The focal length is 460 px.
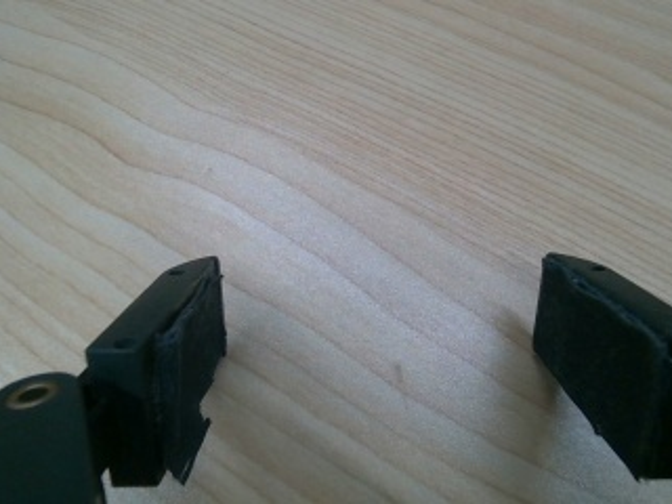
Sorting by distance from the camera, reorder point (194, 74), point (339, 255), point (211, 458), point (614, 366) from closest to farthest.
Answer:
point (614, 366), point (211, 458), point (339, 255), point (194, 74)

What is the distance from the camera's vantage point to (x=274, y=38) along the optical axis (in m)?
0.157

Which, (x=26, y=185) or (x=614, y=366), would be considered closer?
(x=614, y=366)

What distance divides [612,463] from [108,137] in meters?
0.152

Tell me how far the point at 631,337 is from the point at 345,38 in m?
0.132

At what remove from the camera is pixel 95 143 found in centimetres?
13.3

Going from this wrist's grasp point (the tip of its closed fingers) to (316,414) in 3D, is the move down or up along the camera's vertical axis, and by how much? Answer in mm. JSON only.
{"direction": "down", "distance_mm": 26}

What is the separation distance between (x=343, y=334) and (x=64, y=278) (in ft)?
0.229

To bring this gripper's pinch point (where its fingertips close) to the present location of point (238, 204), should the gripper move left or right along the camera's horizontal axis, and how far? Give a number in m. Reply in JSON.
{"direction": "left", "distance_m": 0.036}

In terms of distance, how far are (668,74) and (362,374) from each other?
146 mm

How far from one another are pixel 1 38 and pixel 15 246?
3.41 inches

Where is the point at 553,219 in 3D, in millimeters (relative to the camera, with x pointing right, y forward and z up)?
(59, 122, 9)

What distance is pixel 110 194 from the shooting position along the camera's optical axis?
124mm

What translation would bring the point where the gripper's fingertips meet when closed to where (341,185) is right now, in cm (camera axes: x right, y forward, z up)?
(-0.9, 1.5, 2.7)

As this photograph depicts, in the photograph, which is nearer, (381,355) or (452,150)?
(381,355)

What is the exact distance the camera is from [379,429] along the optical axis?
96 mm

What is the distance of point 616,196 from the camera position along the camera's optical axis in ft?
0.413

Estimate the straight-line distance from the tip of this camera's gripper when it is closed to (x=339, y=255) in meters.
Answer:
0.013

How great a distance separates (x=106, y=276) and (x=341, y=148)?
0.072 metres

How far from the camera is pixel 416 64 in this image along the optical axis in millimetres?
152

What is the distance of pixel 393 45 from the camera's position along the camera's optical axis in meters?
0.157

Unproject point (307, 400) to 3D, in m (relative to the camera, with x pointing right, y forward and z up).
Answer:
(-0.006, 0.099, -0.032)

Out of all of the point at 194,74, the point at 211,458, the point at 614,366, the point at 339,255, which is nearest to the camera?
the point at 614,366

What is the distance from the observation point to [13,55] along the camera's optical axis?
15.0cm

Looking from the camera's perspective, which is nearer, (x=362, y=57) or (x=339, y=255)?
(x=339, y=255)

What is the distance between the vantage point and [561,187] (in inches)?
5.01

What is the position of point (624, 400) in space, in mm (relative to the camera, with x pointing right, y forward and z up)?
(44, 69, -23)
